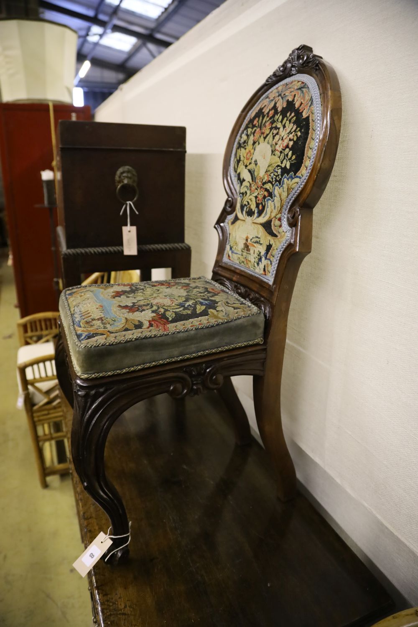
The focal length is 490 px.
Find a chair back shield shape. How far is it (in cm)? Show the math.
Pixel: (277, 170)
Endpoints: (243, 284), (311, 49)
Size in the image = √((311 − 243)² + (284 − 49)²) = 245 px
Real size ≈ 48.4 cm
Distance = focal length × real size ÷ size in the image = 490 × 48.4 ÷ 245 = 96.8 cm
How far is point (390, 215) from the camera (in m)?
0.870
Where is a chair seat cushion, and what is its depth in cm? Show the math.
Pixel: (154, 323)
Endpoints: (65, 331), (262, 316)
Size in the image = √((262 − 65)² + (331 − 316)²) = 198 px
Real size ≈ 36.6 cm
Distance = focal length × real size ÷ size in the image = 490 × 36.6 ÷ 198 = 90.6 cm
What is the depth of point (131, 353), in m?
0.846
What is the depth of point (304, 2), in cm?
101.6
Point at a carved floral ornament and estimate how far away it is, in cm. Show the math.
Pixel: (296, 63)
Endpoints: (266, 80), (317, 54)
Size in the image = √((317 − 266)² + (80 − 54)²) = 57 px
Real size ≈ 11.1 cm
Distance = focal length × real size ÷ size in the image = 490 × 11.1 ÷ 57 = 95.4 cm
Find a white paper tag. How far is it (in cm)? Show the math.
Pixel: (92, 554)
Endpoints: (77, 572), (106, 537)
Size in the image = √((106 − 77)² + (572 − 537)²) = 45 px
Real size ≈ 8.1 cm
Distance = focal length × real size ÷ size in the image = 490 × 8.1 ÷ 45 = 88.2 cm
